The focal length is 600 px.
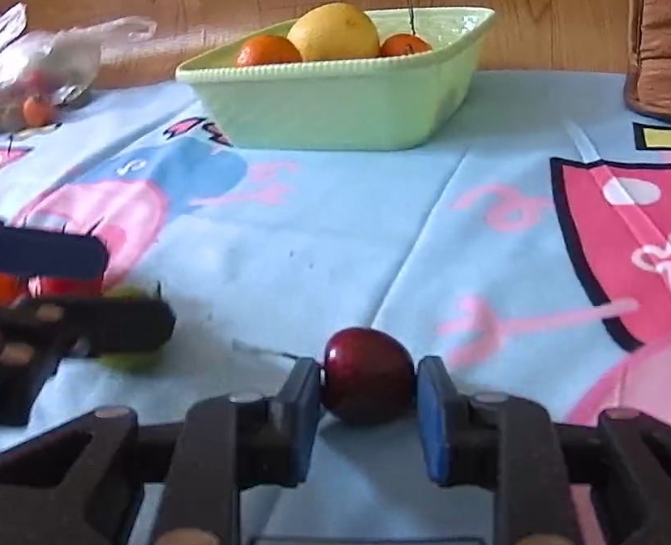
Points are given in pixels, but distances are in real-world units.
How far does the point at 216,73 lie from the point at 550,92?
0.701 feet

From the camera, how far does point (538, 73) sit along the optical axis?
40.9cm

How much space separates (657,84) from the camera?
1.107ft

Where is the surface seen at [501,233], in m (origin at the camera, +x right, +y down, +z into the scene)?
(0.066, -0.015, 0.234)

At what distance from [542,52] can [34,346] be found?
1.423 ft

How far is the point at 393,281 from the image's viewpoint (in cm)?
22.1

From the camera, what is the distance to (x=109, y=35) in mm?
550

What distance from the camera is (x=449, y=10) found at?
0.406m

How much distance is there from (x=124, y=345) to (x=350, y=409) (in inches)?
2.96

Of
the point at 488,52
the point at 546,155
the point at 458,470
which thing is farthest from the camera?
the point at 488,52

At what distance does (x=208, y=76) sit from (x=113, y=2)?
1.236 feet

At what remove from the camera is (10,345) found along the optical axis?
128 mm

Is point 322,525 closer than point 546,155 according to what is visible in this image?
Yes

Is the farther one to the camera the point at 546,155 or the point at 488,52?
the point at 488,52

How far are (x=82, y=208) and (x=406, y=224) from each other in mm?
192

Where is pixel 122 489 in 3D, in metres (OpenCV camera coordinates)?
(-0.030, 0.031, 0.078)

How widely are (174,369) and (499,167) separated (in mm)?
176

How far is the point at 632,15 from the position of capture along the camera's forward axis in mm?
389

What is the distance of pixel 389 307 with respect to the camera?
0.685ft

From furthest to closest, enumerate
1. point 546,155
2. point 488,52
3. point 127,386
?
point 488,52 → point 546,155 → point 127,386

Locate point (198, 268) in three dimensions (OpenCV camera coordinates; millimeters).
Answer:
(-58, -2, 253)

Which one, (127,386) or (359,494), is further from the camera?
(127,386)

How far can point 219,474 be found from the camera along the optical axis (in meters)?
0.075
